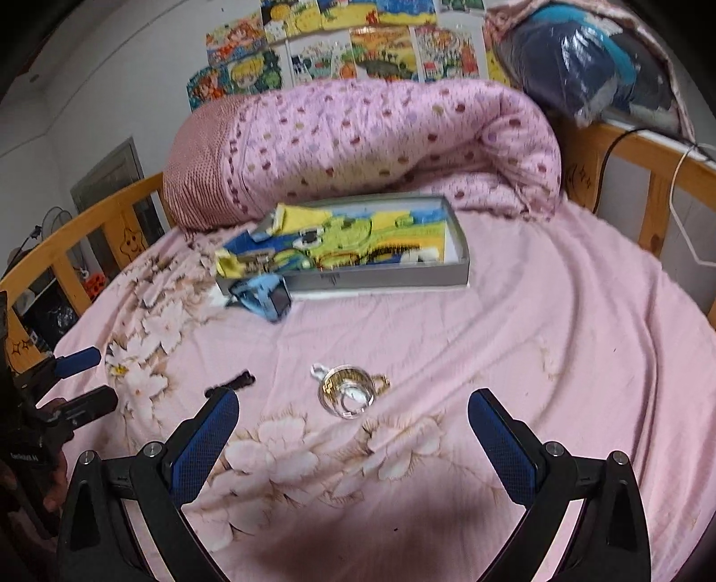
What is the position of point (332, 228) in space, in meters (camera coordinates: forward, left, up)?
(0.486, 0.039, 0.153)

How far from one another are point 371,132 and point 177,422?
0.497 meters

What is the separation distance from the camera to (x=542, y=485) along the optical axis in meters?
0.050

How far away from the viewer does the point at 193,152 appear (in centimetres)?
51.3

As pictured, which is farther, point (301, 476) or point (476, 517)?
point (301, 476)

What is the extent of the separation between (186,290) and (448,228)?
46.1 centimetres

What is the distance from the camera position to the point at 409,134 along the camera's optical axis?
38.2 centimetres

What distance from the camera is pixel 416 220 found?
453mm

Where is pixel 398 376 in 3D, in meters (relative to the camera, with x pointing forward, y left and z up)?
(0.226, -0.038, -0.054)

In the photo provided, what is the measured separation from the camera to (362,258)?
383mm

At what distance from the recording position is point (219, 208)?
1.825ft

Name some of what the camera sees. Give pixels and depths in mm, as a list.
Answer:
- bed sheet (514, 340): 216 mm

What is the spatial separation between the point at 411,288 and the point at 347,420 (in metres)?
0.174

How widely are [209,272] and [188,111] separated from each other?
1.177 metres

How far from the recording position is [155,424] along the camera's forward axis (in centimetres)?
20.6

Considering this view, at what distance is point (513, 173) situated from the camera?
1.262ft

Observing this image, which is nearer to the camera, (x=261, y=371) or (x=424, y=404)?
(x=424, y=404)

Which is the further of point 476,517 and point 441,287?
point 441,287
